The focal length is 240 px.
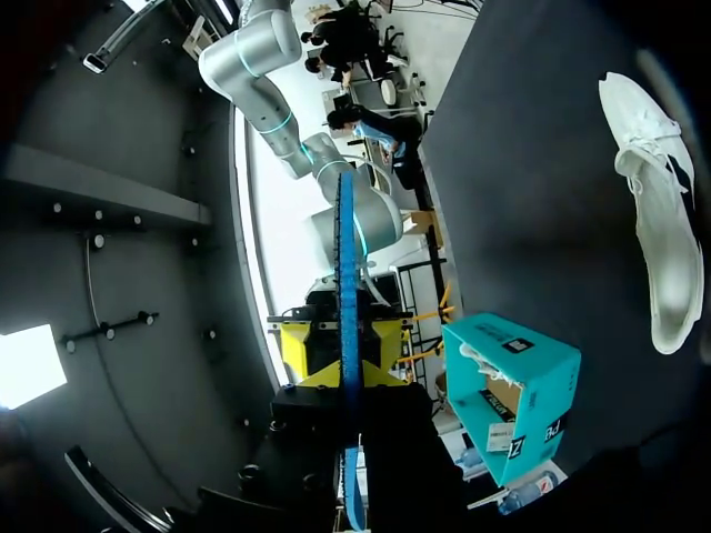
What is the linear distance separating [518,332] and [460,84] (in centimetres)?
62.4

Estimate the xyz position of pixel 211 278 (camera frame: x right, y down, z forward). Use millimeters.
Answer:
(-2015, 84, 2907)

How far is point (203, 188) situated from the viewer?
2832 mm

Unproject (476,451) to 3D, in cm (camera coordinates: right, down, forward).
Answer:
(142.0, 207.5, 184.0)

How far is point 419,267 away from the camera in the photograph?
3170 millimetres

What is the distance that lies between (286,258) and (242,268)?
2.159 feet

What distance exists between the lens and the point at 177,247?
7.702 feet

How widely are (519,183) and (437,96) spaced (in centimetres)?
216.2

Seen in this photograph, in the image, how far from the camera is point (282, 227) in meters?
3.260

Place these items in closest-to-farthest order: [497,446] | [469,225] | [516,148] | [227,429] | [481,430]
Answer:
1. [516,148]
2. [497,446]
3. [481,430]
4. [469,225]
5. [227,429]

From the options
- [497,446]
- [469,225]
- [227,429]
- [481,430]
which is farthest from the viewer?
[227,429]

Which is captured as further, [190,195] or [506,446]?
[190,195]

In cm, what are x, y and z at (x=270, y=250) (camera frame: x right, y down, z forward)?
(-121.4, -32.1, 328.6)

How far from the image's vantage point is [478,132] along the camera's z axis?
43.9 centimetres

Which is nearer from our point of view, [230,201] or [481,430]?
[481,430]

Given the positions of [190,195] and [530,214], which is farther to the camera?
[190,195]

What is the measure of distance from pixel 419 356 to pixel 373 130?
2509 millimetres

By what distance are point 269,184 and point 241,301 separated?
5.823ft

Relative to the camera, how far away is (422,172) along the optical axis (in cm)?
217.3

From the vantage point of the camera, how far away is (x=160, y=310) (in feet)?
6.195

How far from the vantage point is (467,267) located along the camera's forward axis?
734 millimetres

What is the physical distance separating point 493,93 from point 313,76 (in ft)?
14.262

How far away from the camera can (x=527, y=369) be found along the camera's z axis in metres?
0.281
